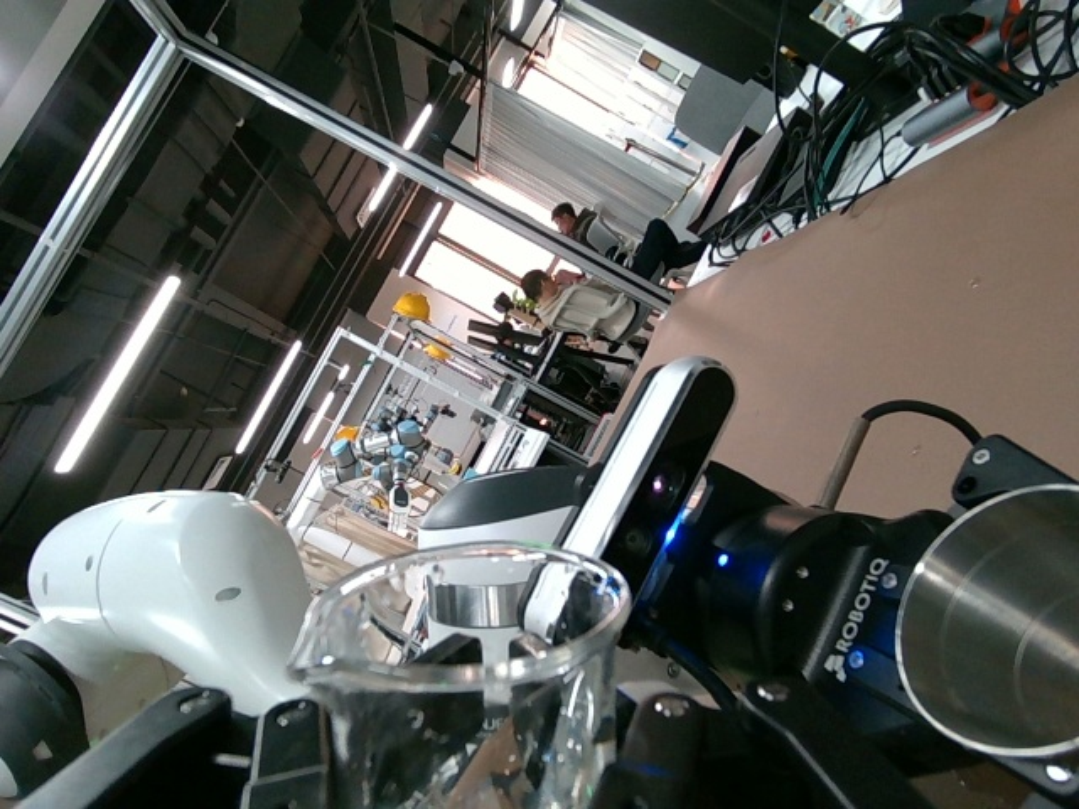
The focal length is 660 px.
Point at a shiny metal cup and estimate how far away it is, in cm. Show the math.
Position in the image: (987, 632)
Edge pixels: (987, 503), (987, 752)
Apparent size = 752 - 503 = 249 px
Physical size: about 5.4 cm
Depth = focal length * physical size / apparent size = 660 * 5.4 / 249 = 14.3 cm
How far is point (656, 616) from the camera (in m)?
0.197
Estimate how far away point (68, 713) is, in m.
0.390
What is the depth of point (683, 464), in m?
0.194
